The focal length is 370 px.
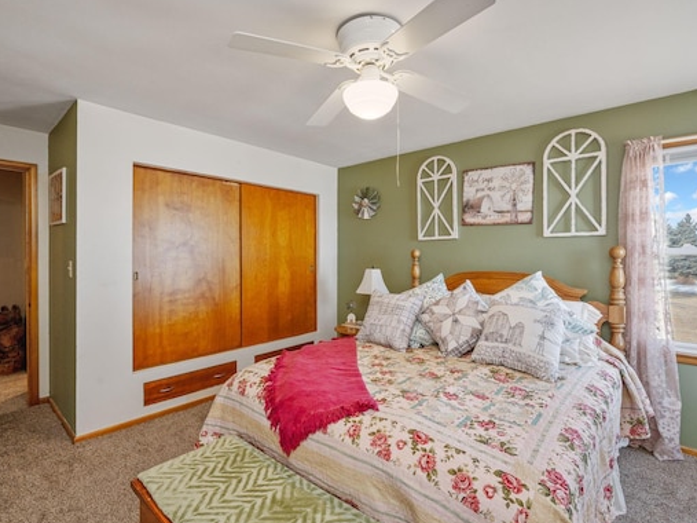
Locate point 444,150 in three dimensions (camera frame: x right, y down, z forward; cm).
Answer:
(93, -108, 362)

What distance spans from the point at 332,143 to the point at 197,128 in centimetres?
122

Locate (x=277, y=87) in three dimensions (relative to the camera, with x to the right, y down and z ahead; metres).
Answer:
(-0.46, -1.10, 2.34)

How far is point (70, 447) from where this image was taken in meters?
2.47

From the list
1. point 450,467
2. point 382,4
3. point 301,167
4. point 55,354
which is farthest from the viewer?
point 301,167

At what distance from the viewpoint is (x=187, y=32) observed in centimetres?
177

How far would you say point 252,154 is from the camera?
11.9ft

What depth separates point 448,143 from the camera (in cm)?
358

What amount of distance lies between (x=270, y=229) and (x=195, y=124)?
4.08ft

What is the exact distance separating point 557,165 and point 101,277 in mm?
3615

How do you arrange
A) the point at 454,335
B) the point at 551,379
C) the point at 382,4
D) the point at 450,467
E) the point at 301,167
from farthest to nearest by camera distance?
the point at 301,167 → the point at 454,335 → the point at 551,379 → the point at 382,4 → the point at 450,467

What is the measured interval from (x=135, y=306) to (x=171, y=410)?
3.08 ft

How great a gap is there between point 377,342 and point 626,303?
5.84 ft

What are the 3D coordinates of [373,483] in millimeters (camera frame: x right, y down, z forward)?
(86, 784, 1298)

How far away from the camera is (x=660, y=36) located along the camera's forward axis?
1.87m

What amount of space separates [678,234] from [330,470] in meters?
2.93

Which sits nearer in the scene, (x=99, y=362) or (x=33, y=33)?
(x=33, y=33)

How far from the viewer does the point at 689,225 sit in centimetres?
266

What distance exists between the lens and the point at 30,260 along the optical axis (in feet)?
10.2

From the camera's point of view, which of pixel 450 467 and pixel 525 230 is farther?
pixel 525 230

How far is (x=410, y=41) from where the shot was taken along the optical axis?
4.89ft

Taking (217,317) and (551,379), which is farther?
(217,317)

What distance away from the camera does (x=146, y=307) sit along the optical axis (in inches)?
117
